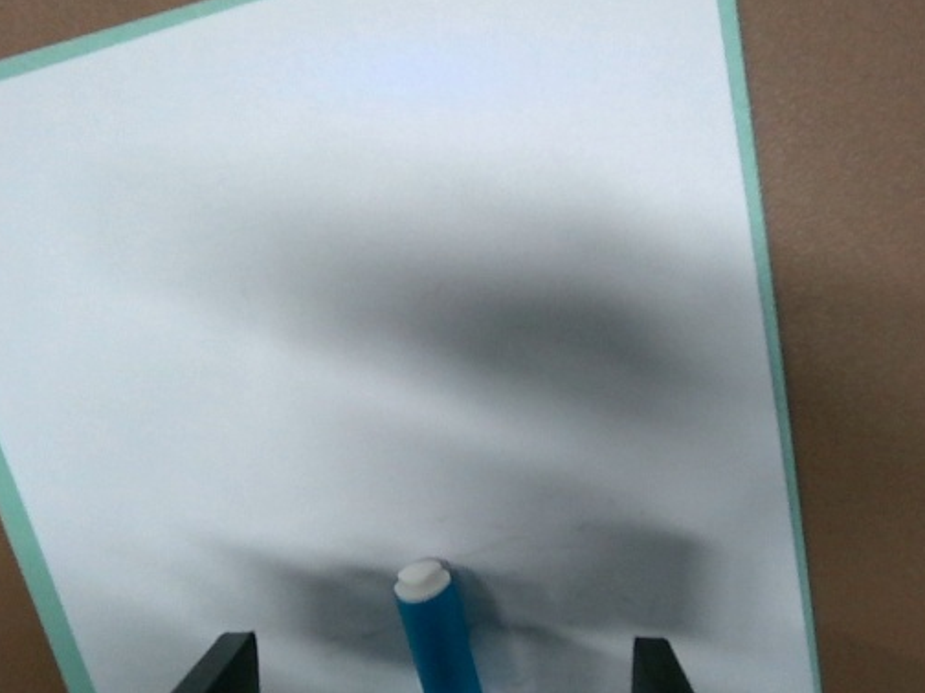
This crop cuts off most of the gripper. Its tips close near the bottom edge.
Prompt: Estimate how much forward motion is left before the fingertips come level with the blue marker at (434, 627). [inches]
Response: About 0.8 in, forward only.

